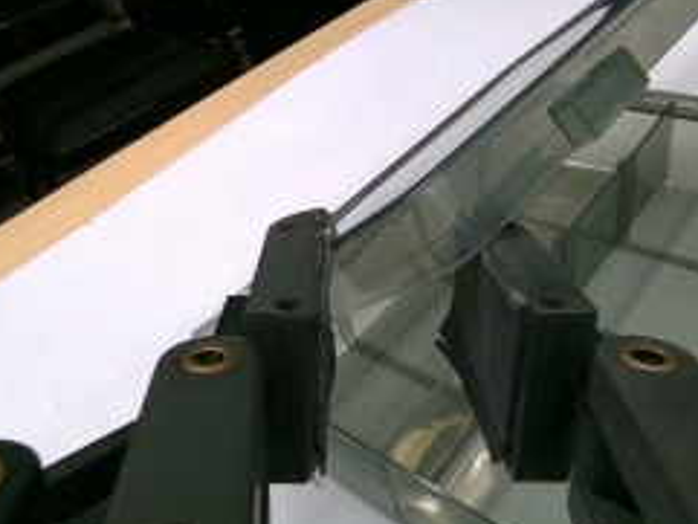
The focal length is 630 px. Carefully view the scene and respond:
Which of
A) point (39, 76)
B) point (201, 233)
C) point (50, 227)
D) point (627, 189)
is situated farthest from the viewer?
point (39, 76)

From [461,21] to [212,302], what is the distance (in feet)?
0.99

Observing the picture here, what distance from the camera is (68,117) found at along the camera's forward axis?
1066 mm

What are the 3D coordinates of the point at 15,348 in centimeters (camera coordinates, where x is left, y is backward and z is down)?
(15.0, -28.3, 3.9)

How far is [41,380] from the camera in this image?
263mm

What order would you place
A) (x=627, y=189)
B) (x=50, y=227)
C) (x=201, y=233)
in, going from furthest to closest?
(x=50, y=227) > (x=201, y=233) > (x=627, y=189)

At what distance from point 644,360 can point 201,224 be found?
277 mm

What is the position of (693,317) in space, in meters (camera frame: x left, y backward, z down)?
(-0.120, -0.217, 0.019)

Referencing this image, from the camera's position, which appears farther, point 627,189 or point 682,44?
point 682,44

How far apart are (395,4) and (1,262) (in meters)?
0.40

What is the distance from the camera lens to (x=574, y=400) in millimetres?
82

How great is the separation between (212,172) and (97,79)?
0.92 m

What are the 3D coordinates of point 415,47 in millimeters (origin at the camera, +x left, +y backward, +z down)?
(-47, -440, -150)

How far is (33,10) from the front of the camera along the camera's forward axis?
0.94 meters

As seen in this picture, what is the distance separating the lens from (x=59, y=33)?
4.834 feet

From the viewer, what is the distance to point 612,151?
28.3cm

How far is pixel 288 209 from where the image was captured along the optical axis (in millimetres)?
321

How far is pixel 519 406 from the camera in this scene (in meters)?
0.08

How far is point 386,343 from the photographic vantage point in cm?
23.6

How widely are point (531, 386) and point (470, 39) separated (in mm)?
395

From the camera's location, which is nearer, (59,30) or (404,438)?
(404,438)

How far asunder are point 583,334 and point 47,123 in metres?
1.16

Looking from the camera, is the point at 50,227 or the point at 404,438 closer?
the point at 404,438
